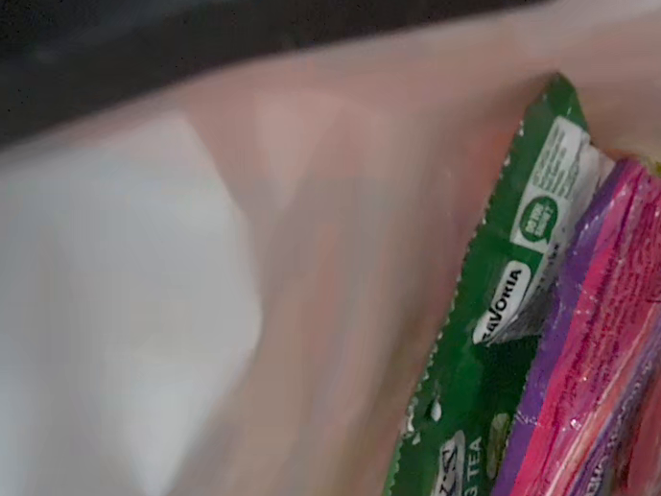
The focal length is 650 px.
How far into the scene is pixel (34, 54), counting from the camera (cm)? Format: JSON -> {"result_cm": 5.9}
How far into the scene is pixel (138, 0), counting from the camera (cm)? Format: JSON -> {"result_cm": 5.9}
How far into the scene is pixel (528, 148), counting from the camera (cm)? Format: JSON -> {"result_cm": 12.6}
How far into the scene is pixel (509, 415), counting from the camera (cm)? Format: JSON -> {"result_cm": 16.5}
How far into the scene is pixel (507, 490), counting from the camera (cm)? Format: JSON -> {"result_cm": 14.7}
